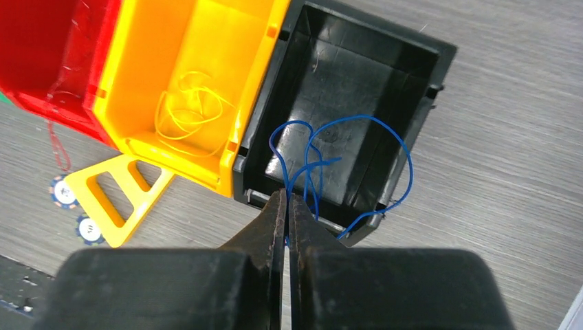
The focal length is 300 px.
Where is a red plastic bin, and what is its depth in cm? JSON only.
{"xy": [55, 34], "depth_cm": 29.6}
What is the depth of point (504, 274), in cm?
29.5
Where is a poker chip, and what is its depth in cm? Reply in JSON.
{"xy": [65, 201], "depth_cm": 34.4}
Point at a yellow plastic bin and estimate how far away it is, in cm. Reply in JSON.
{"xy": [187, 63], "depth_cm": 29.9}
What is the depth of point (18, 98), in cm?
28.4
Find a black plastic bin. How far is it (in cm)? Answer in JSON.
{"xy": [357, 65], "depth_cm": 28.1}
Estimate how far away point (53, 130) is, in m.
0.335
